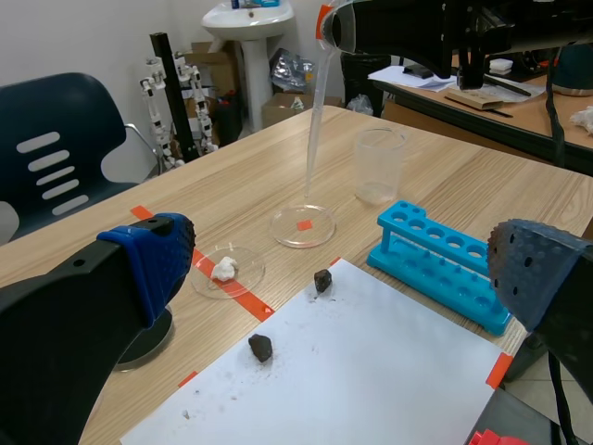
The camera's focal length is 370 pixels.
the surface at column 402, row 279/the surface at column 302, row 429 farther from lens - the surface at column 402, row 279
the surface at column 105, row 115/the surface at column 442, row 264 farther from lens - the surface at column 105, row 115
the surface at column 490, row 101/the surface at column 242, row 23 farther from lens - the surface at column 242, row 23
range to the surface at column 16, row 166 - 93 cm
